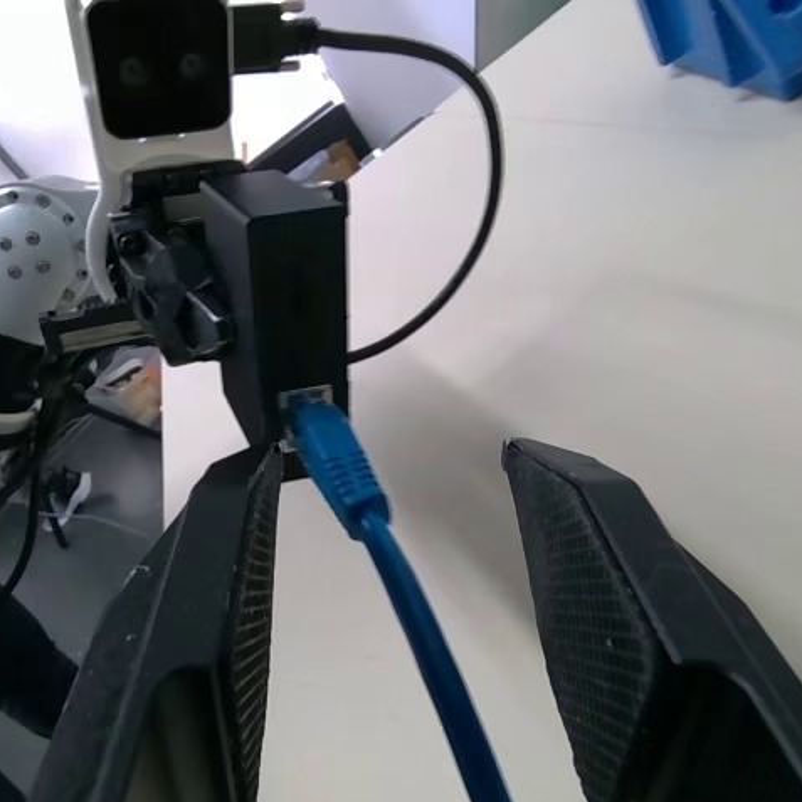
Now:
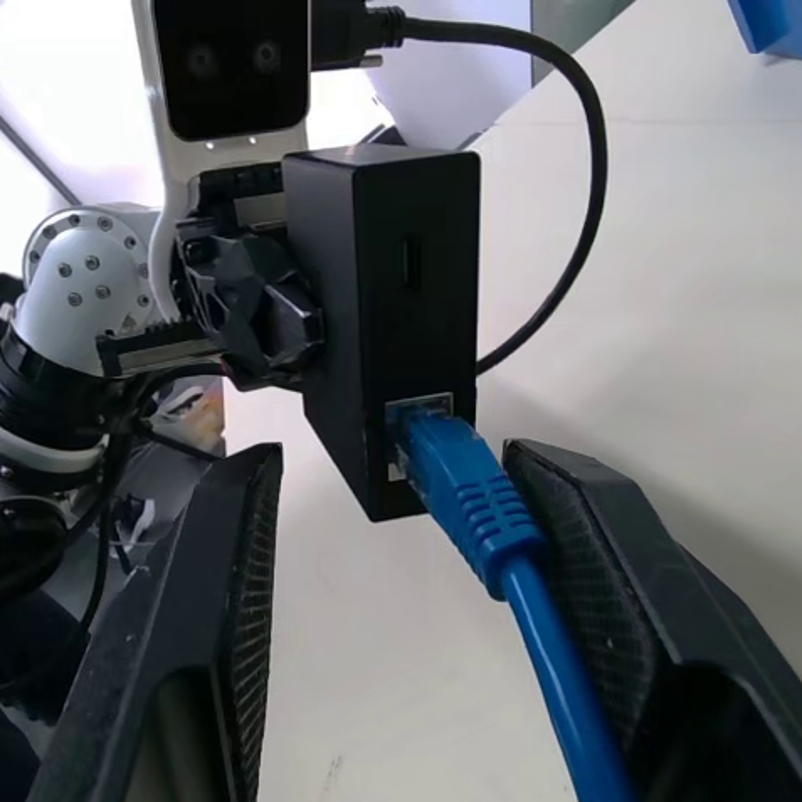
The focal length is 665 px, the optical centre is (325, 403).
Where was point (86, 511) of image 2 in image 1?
[17, 472]
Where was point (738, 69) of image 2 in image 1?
[647, 79]
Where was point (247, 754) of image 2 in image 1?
on the gripper
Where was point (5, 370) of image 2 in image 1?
out of view
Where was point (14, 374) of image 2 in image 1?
out of view
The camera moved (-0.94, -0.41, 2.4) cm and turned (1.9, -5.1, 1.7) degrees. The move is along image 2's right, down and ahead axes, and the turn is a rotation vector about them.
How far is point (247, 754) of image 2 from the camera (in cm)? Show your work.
Match in image 1: it moves with the camera, so can't triangulate
Depth by eye ≈ 6.6 cm
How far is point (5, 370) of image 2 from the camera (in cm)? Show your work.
Match in image 1: out of view, so can't triangulate
Depth by eye ≈ 28.1 cm
